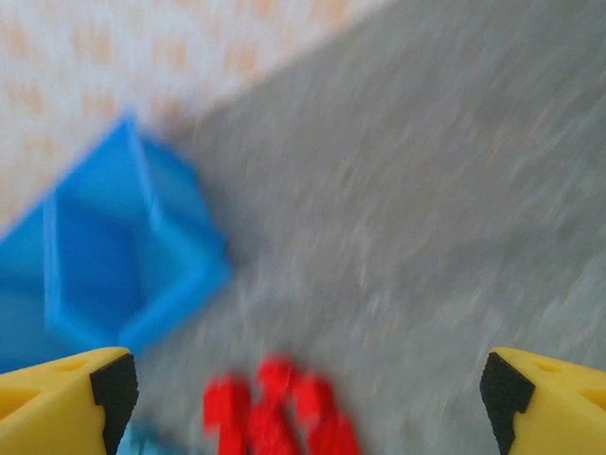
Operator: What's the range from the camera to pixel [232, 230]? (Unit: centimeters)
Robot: The camera is 44.7 cm from pixel [232, 230].
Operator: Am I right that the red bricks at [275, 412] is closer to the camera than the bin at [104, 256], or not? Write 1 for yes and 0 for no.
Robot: 1
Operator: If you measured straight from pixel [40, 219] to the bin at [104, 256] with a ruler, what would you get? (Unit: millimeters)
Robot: roughly 116 mm
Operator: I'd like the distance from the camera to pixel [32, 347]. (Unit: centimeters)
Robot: Its depth is about 46.9 cm.
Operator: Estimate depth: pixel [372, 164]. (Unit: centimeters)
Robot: I'd say 38.8 cm.
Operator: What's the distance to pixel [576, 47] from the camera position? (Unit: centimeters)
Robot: 33.2 cm.
